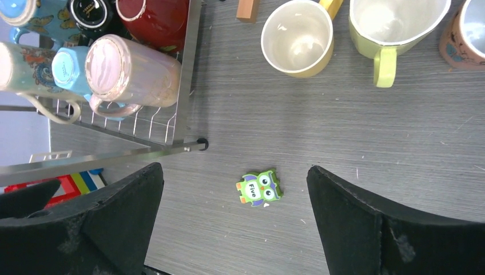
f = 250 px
the green owl toy grasp width (cm): 7
depth of the green owl toy (cm): 40
camera depth of the yellow mug at (297, 34) (cm): 36
camera range to the small wooden block (cm): 38
